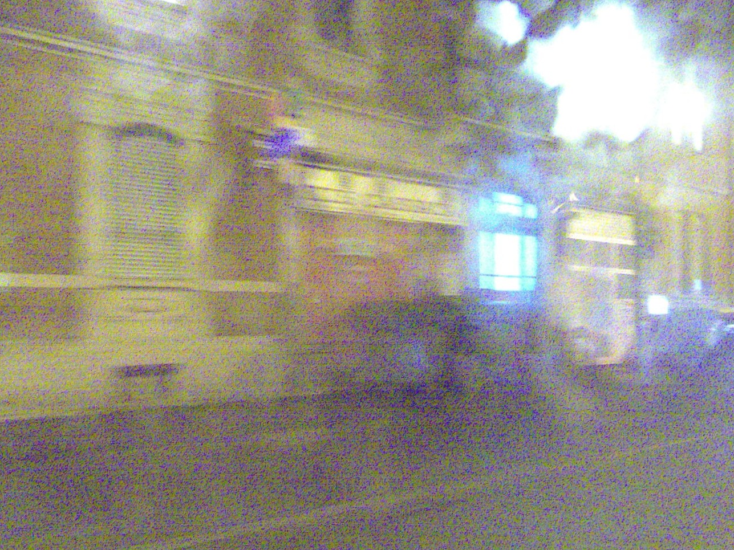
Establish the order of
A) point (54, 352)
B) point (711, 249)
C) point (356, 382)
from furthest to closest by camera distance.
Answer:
1. point (711, 249)
2. point (356, 382)
3. point (54, 352)

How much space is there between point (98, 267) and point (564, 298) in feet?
31.0

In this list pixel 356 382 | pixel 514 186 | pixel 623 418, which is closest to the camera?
pixel 623 418

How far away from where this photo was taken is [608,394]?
30.2 ft

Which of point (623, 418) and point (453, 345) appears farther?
point (453, 345)

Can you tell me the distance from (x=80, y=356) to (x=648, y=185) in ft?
44.1

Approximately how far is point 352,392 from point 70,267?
446cm

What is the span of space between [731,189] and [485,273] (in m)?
9.62

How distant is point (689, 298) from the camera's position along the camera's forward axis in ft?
50.8

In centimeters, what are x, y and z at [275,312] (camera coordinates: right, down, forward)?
(-138, 55, 834)

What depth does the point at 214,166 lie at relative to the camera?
7.83 m

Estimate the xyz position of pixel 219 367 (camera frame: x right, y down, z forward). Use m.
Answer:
(-2.07, 1.25, 7.65)

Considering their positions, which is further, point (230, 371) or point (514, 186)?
point (514, 186)

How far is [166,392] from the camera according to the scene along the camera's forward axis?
735 cm

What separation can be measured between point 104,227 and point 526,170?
8327mm

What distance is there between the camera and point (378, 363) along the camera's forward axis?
833 cm

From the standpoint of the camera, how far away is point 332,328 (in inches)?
353

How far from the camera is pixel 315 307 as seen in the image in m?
8.80

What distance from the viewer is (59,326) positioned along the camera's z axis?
21.3 feet

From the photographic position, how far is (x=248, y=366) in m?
7.92

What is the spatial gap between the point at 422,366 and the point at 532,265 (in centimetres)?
461

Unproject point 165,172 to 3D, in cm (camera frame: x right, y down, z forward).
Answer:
(-280, -136, 760)

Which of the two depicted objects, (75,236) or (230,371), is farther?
(230,371)
